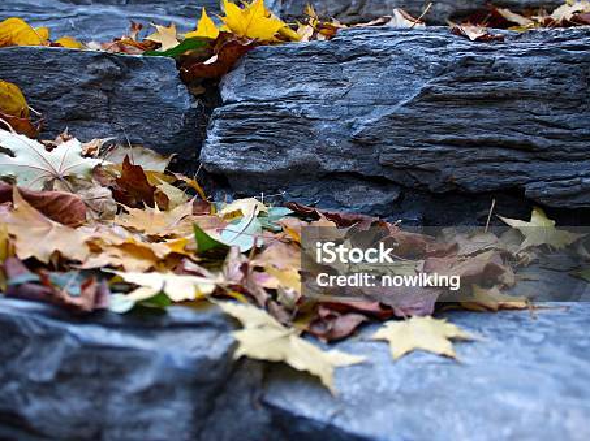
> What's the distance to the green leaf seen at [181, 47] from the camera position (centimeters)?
I'd say 123.7 cm.
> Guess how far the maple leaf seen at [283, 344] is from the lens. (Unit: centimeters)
It's about 73.6 cm away.
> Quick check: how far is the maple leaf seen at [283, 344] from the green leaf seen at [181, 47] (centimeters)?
59.7 cm or so.
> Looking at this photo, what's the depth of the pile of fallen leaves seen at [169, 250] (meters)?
0.834 m or so.
